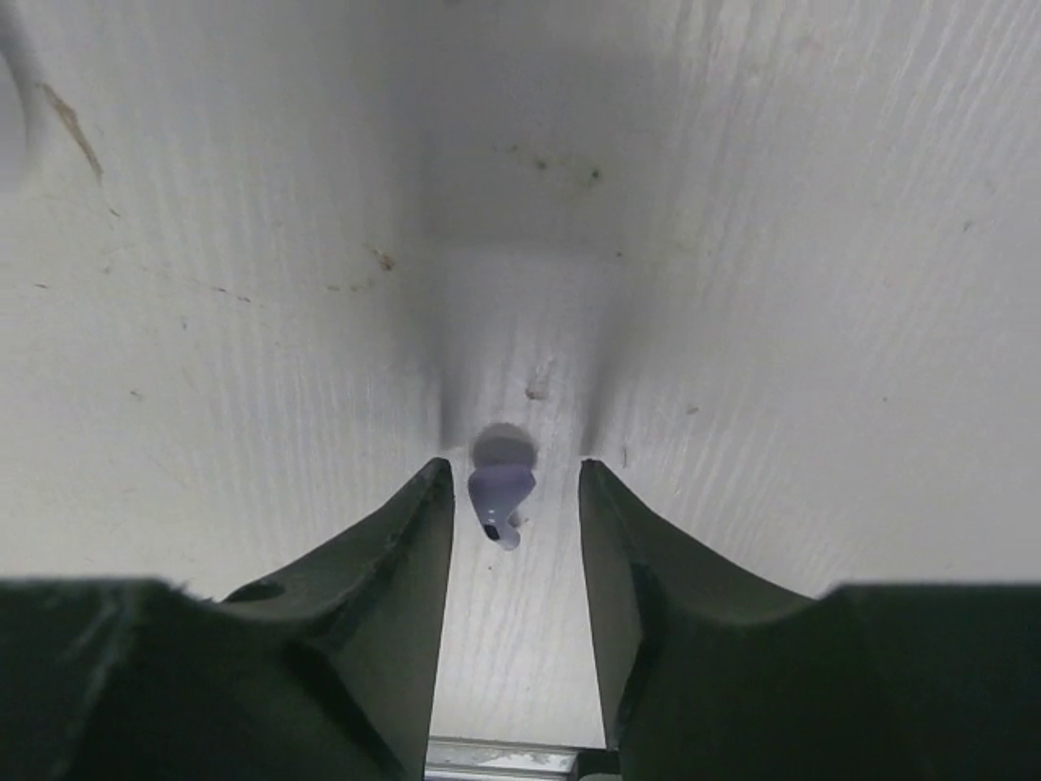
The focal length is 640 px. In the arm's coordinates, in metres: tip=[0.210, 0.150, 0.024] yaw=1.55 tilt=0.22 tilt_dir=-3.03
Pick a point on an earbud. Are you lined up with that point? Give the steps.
Earbud: at (501, 485)
Going straight down, the gripper lands at: (518, 447)
Gap right in the picture ≈ -0.004 m
Gap up in the picture ≈ -0.007 m
Picture right, in the arm's axes = (cos(yaw), sin(yaw)) = (cos(1.55), sin(1.55)) = (0.021, 1.000)
Picture up, in the arm's axes = (-sin(yaw), cos(yaw)) = (-1.000, 0.021)
Move = gap right × picture right + gap up × picture up = -0.004 × (0.021, 1.000) + (-0.007) × (-1.000, 0.021) = (0.007, -0.004) m
New position = tip + move = (0.210, 0.150) + (0.007, -0.004) = (0.217, 0.146) m
Length of the move = √(0.007² + (-0.004)²) = 0.008 m
Lined up (within 0.02 m)? 0.008 < 0.02, so yes
